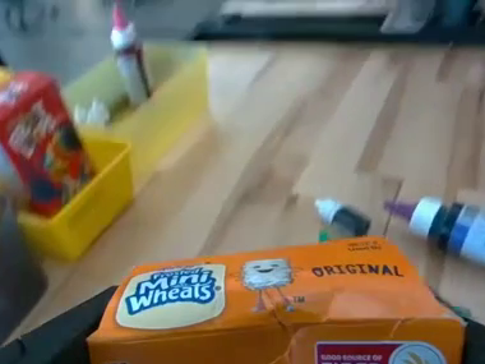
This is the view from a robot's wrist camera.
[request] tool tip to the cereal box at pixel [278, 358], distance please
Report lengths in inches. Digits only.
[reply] 1.3
